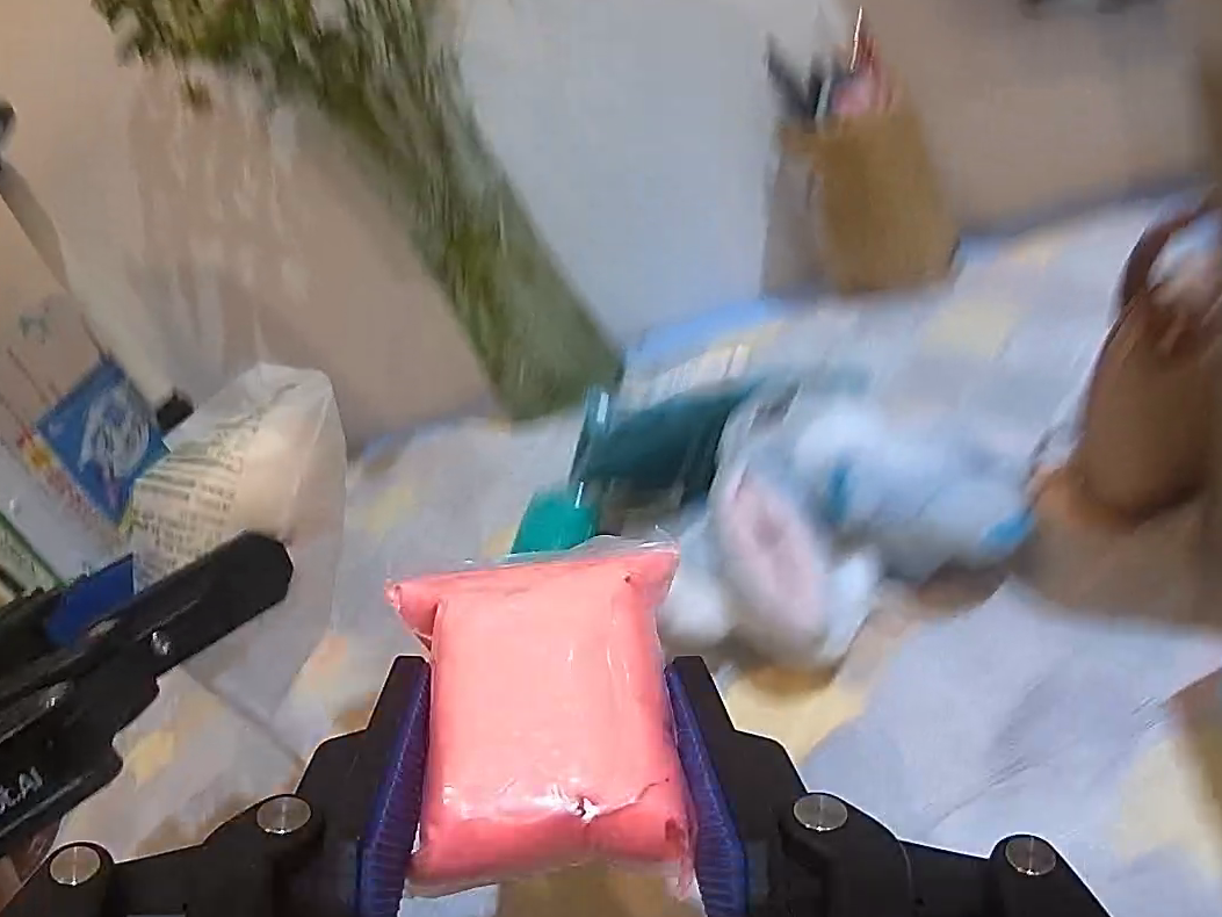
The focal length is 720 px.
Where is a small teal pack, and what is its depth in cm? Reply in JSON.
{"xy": [551, 517], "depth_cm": 33.5}
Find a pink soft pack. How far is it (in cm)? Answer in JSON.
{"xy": [551, 715], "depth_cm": 10.2}
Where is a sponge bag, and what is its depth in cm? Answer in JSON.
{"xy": [255, 470], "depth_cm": 14.4}
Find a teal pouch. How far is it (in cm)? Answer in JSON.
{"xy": [649, 435], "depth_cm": 30.0}
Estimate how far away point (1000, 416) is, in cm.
27.1
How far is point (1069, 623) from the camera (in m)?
0.185
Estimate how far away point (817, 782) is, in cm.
20.1
